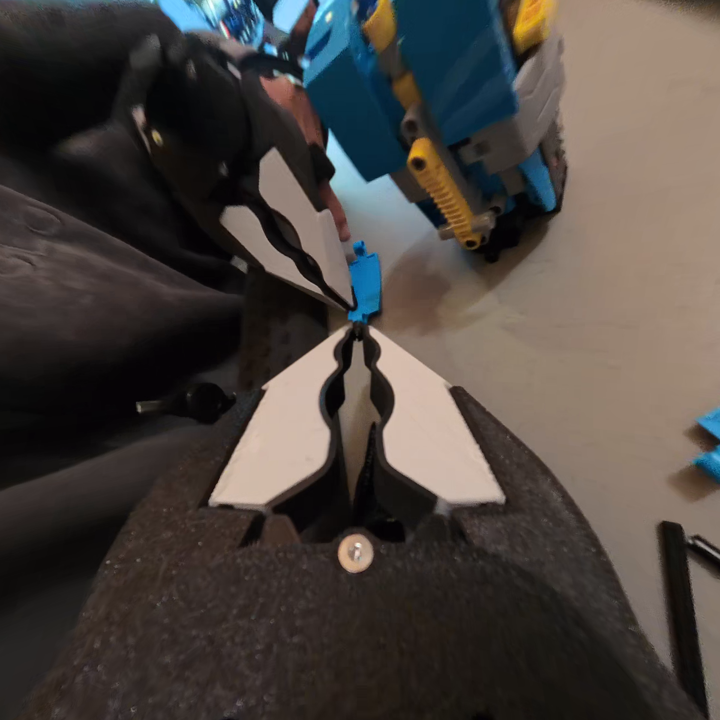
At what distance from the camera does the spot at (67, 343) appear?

0.205 metres

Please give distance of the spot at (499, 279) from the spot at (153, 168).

0.353 metres

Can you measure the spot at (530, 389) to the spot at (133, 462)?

0.242 metres

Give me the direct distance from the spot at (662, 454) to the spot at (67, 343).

0.318 metres

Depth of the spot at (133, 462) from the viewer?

0.201 metres

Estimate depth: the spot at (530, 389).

0.130 metres

